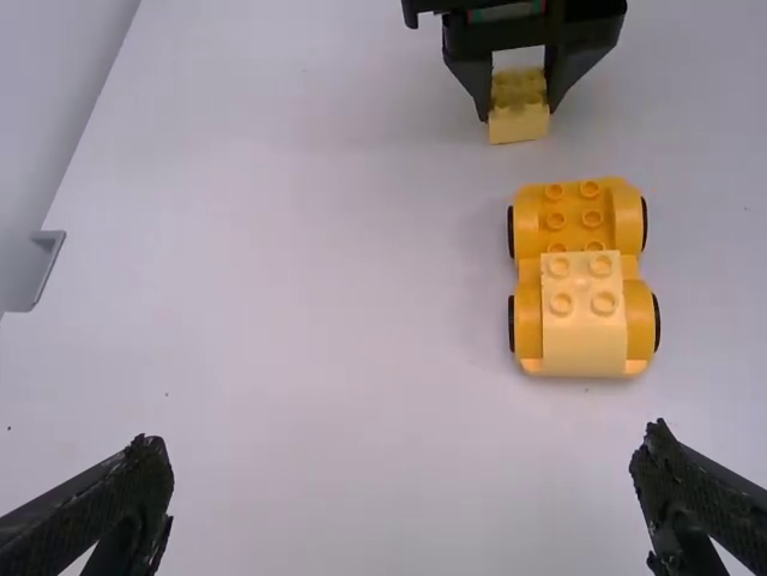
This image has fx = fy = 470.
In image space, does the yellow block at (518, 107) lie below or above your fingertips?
The yellow block at (518, 107) appears above the fingertips in the picture.
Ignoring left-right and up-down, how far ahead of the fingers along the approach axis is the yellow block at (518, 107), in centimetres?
Depth-wise, along the approach, the yellow block at (518, 107) lies in front of the fingers by 20 cm.
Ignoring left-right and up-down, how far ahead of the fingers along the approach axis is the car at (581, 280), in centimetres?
Depth-wise, along the approach, the car at (581, 280) lies in front of the fingers by 10 cm.
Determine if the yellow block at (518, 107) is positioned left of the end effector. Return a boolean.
false
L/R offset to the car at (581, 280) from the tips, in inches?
Relative to the jaws, the side-to-side position of the car at (581, 280) is 3 in right.
